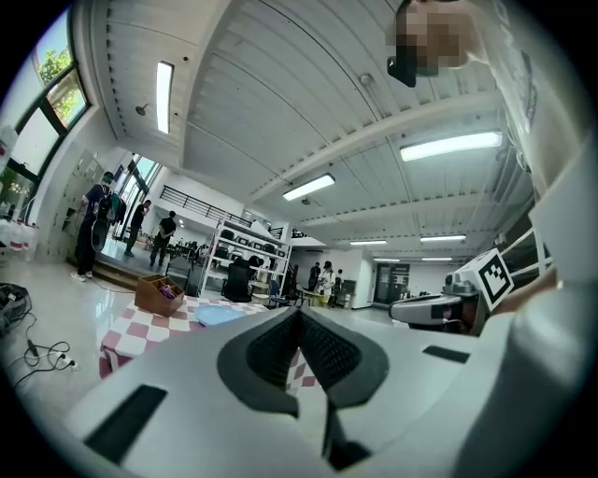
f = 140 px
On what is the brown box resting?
On a checkered table covering
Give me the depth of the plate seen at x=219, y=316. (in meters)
Roughly 0.59 meters.
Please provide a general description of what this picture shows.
A fisheye view from a gripper with dark fingers shows a large, bright indoor workspace with a table in front, white shelving, several people in the background, and a person close by at the upper right.
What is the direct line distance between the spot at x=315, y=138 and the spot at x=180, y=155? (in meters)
Roughly 2.60 meters.
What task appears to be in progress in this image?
A gripper is positioned facing a table with objects on it, but the specific task is not clear.
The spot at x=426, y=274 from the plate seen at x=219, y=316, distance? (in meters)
Roughly 7.67 meters.
